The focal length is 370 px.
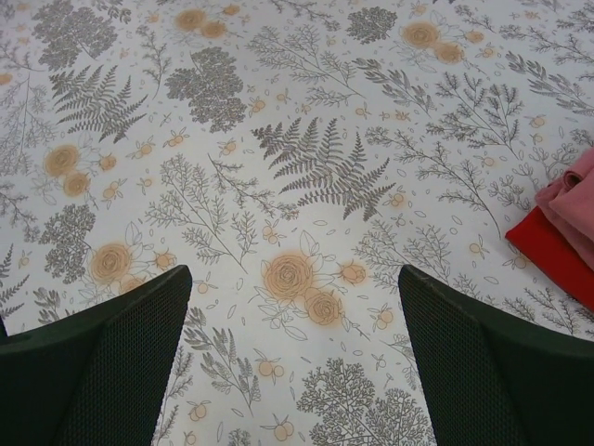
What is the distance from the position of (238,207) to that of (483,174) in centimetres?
23.1

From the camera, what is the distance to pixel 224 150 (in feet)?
1.24

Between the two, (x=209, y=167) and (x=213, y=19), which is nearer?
(x=209, y=167)

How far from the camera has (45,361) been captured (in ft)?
0.21

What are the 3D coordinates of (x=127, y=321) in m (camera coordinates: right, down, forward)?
(-0.044, 0.025, 0.095)

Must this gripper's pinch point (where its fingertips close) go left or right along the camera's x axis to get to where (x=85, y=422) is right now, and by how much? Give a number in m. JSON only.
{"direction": "left", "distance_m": 0.044}

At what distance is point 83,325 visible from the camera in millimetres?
85

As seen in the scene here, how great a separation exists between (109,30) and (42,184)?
23.2 centimetres

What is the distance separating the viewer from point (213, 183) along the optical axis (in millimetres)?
365

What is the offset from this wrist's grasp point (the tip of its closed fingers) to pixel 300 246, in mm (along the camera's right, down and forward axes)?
(4, -2, 180)

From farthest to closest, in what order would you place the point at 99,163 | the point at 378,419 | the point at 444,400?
1. the point at 99,163
2. the point at 378,419
3. the point at 444,400

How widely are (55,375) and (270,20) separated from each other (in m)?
0.47

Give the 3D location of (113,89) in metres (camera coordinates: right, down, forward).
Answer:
(-0.220, -0.164, 0.432)

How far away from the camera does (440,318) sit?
0.351ft

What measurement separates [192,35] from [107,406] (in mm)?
471

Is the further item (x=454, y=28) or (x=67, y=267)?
(x=454, y=28)

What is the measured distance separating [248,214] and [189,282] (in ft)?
0.66

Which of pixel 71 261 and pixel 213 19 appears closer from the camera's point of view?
pixel 71 261

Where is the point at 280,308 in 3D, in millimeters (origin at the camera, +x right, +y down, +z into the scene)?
(-14, 68, 309)

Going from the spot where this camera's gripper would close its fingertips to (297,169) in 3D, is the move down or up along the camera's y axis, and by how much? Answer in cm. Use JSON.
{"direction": "up", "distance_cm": 7.6}

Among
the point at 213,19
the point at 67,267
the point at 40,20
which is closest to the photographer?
the point at 67,267

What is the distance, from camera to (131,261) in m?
0.34

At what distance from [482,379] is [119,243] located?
1.127 feet

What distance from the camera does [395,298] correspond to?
302 mm

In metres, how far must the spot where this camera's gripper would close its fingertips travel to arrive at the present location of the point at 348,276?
0.17

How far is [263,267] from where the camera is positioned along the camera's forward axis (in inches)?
12.80

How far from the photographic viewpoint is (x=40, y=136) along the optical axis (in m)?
0.42
